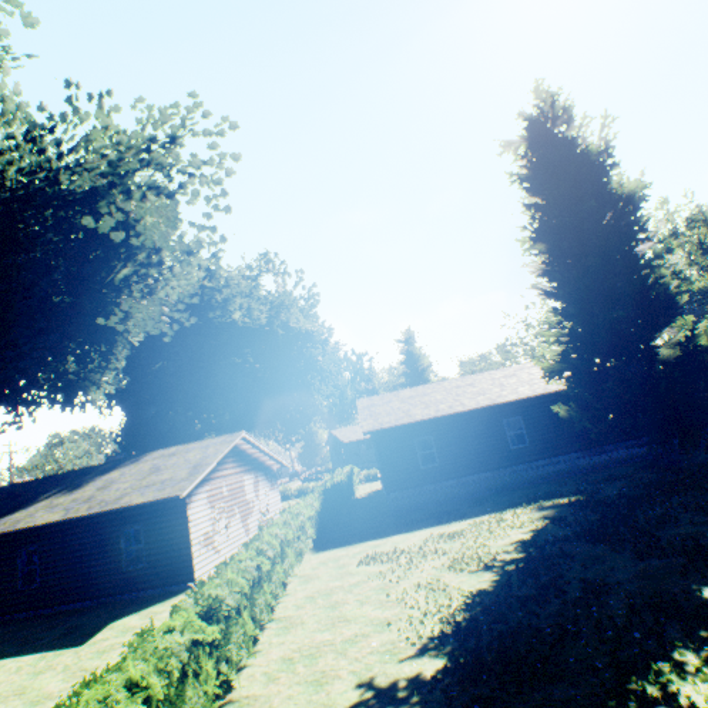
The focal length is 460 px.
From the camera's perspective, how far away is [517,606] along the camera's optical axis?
33.9ft

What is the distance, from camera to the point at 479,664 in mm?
8336

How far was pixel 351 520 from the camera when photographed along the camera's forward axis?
1027 inches

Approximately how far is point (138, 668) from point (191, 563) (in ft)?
44.2

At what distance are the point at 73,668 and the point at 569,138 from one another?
99.8 feet

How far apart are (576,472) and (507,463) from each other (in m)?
3.60

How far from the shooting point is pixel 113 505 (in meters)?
18.5

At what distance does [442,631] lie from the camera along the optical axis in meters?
9.84

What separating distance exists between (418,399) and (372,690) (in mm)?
20209

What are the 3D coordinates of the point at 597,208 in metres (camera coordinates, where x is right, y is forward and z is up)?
(11.68, 21.50, 7.03)

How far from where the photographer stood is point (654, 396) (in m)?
19.7

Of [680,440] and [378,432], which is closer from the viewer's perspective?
[680,440]

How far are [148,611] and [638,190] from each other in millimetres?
27318

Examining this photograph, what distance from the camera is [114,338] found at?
17.7 m

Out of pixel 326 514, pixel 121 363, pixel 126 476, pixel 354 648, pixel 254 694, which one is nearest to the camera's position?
pixel 254 694

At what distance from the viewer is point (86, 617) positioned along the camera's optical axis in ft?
57.5

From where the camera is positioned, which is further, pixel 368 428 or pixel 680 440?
pixel 368 428

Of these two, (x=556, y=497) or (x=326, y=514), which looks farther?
(x=326, y=514)

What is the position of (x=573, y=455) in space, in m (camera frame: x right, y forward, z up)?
(11.74, 24.94, -5.33)

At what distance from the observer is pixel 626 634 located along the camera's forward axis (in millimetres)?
8246

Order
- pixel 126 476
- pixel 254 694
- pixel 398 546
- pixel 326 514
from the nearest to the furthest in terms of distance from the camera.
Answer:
pixel 254 694 < pixel 398 546 < pixel 126 476 < pixel 326 514

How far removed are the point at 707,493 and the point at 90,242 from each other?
23818mm

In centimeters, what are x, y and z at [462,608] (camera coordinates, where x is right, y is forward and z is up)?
(241, 1065, -566)
